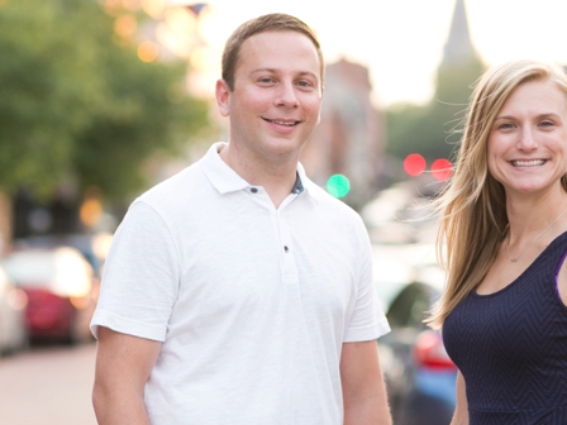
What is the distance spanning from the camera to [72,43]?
116ft

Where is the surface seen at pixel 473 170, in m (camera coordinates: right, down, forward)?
(0.44, -0.10, 3.84)

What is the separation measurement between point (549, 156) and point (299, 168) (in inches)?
24.3

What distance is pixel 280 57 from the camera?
3772 millimetres

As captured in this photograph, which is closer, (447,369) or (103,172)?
(447,369)

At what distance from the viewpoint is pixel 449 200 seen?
12.8ft

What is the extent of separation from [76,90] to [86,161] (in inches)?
608

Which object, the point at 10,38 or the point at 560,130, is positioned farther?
the point at 10,38

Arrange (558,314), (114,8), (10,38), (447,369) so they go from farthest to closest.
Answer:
(114,8)
(10,38)
(447,369)
(558,314)

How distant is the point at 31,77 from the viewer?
33.8 meters

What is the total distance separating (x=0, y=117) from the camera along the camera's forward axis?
33808mm

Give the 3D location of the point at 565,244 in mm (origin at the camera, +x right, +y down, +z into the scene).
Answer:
(593, 68, 3498)

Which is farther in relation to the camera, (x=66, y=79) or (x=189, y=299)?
(x=66, y=79)

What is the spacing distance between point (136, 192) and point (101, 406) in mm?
49411

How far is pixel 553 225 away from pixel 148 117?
46.7 m

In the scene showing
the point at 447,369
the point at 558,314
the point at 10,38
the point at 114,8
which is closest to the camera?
the point at 558,314

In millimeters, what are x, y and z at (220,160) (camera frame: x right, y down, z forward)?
(-140, -118, 3794)

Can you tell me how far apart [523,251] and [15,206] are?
5656 centimetres

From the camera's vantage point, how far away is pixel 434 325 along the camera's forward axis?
392 cm

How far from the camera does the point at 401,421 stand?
11825 mm

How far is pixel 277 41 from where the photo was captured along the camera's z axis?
3774 mm

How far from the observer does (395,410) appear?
39.9 feet

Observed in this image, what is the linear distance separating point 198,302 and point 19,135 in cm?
3090
